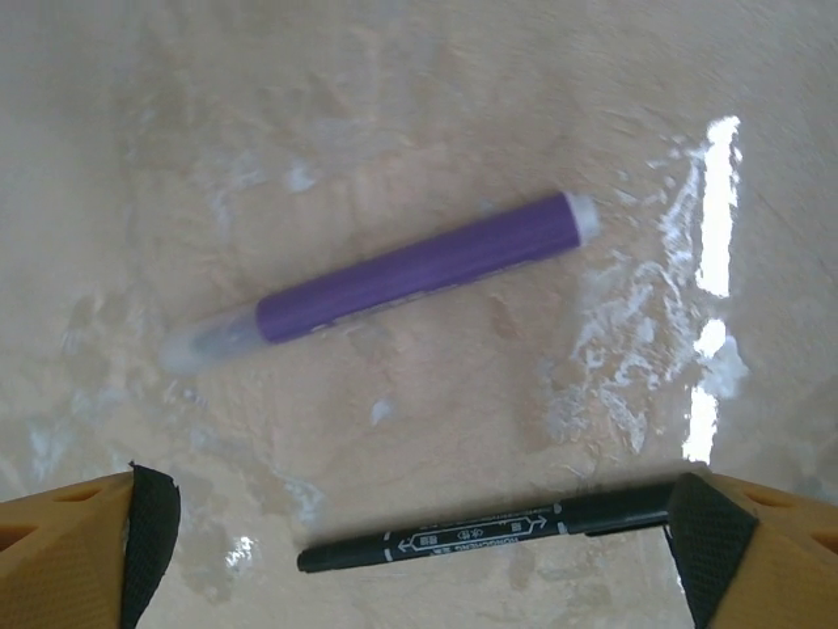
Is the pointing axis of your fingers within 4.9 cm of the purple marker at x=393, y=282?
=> yes
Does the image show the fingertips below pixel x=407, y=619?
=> no
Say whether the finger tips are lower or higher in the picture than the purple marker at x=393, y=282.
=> lower
